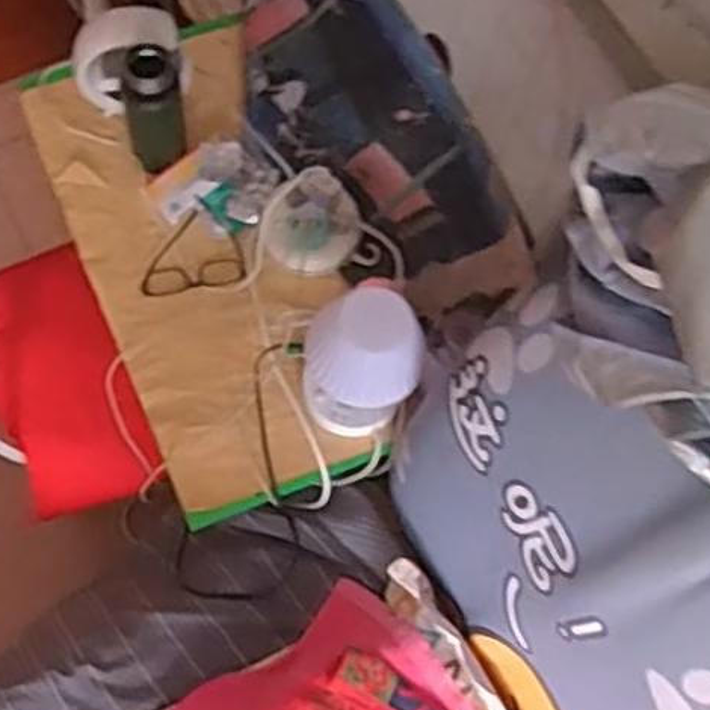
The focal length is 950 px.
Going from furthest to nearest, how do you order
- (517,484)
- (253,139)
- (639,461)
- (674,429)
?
(253,139)
(517,484)
(639,461)
(674,429)

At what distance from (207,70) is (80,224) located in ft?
0.99

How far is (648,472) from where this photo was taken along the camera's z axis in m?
0.77

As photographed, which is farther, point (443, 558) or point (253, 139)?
point (253, 139)

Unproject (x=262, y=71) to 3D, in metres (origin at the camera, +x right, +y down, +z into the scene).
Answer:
(-0.129, -0.390, 1.320)

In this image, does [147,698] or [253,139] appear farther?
[253,139]

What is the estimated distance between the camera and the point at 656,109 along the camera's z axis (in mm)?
684

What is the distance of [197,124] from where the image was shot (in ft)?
4.45

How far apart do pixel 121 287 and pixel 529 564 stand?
0.63 meters

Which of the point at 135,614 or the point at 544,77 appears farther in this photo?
the point at 135,614

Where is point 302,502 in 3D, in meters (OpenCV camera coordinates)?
(-0.066, 0.185, 1.180)

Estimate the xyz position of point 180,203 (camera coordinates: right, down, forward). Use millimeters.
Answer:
(-233, -201, 1260)

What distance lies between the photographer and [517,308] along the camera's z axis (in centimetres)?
86.4

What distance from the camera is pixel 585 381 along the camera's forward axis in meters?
0.73

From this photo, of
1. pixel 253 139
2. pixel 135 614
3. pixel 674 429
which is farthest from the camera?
pixel 253 139

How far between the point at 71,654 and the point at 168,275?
0.49 meters

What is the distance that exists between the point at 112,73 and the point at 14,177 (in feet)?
2.82

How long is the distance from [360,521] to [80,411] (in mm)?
430

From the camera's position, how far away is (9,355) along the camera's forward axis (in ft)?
4.43

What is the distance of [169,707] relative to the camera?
3.687 ft

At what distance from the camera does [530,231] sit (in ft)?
3.55

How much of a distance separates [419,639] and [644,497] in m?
0.39

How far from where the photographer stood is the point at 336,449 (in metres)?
1.17
